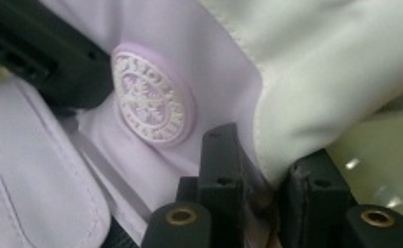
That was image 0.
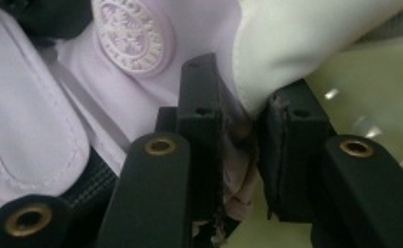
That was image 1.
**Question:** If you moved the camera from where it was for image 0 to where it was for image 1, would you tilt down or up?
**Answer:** Down

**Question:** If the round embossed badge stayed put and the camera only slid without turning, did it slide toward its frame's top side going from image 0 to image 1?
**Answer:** No

